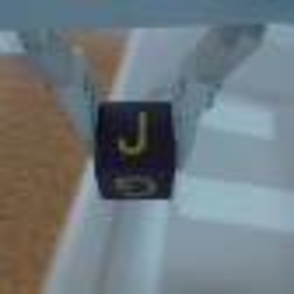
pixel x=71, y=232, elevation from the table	10.1 cm
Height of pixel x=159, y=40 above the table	7.7 cm
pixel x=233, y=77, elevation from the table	3.1 cm
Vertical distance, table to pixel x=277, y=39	9.3 cm
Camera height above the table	32.3 cm
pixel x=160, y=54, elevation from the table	6.0 cm
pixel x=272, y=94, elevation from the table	1.6 cm
